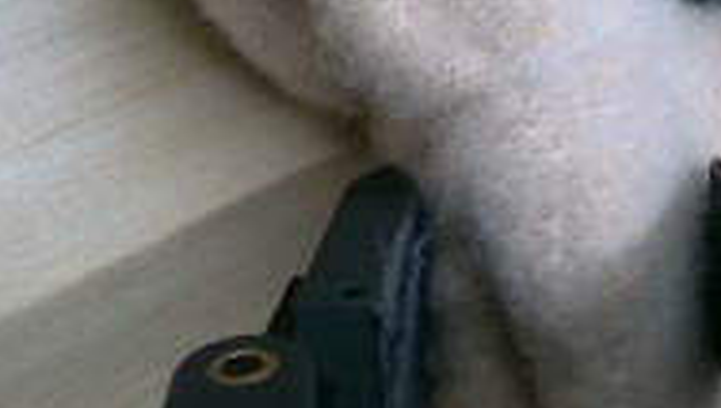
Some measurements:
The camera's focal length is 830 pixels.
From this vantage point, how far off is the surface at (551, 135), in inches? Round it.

4 in

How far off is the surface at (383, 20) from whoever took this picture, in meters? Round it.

0.09 m

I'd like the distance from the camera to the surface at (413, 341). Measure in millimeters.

81 mm

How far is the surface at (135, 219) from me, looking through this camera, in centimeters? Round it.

10 cm

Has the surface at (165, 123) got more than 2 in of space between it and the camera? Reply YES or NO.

YES

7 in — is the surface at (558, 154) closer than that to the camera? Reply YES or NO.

YES

